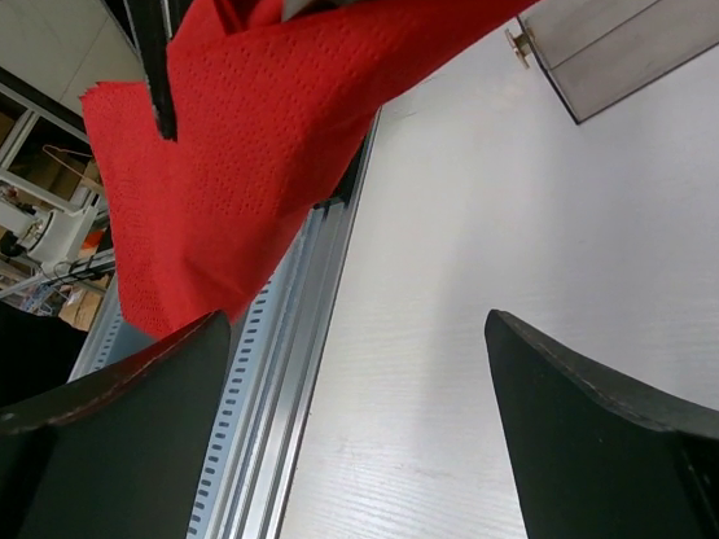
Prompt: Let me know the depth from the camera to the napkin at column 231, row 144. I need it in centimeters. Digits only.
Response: 11.8

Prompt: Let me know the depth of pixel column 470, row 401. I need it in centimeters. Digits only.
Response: 34.1

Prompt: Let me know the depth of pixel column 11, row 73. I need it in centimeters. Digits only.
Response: 230.6

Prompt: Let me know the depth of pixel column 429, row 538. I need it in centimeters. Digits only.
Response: 31.8

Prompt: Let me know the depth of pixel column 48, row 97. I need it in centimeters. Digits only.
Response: 242.1

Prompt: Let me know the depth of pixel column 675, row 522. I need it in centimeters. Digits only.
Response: 6.2

